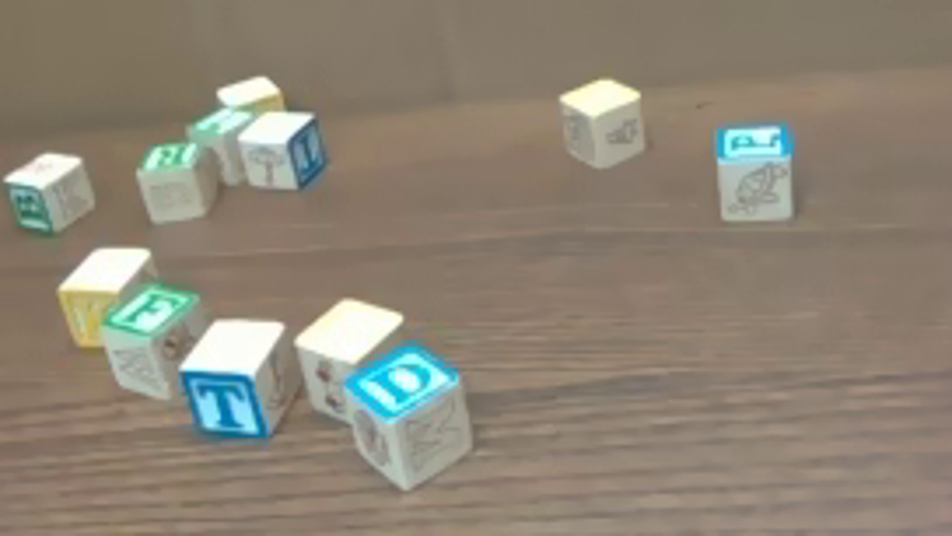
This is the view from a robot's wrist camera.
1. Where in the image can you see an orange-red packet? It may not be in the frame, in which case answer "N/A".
N/A
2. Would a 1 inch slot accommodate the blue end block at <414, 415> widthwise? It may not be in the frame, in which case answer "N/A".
No
